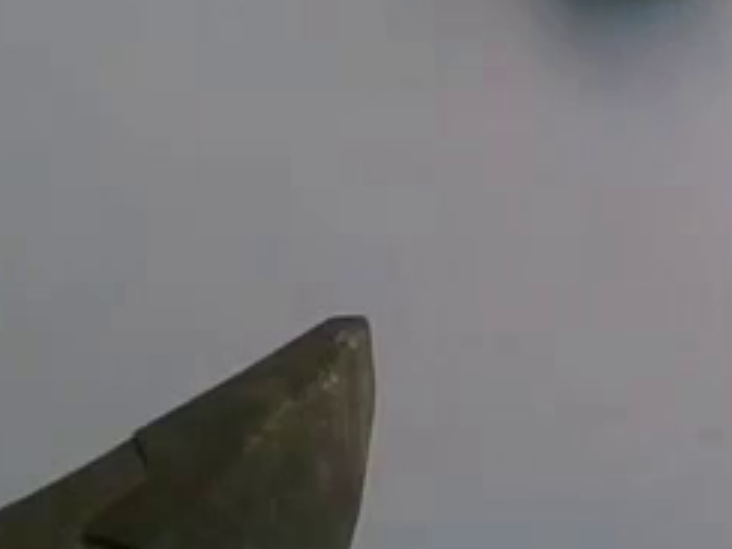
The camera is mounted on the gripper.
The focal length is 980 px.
Input: Give me the depth of the surface at [454, 34]. Roughly is fine. Answer in a sentence.
Output: That's 9 in.
Input: Can you tell how far the surface at [307, 277] is from the camera? Roughly is fine. Tell me briefly.
Output: Around 8 in.
Input: the surface at [595, 487] vs the surface at [667, 64], which is further away
Answer in a sentence.
Output: The surface at [667, 64], it's more distant.
Input: What's the camera's distance to the surface at [82, 202]? Roughly is fine. Tell me briefly.
Output: Around 8 in.
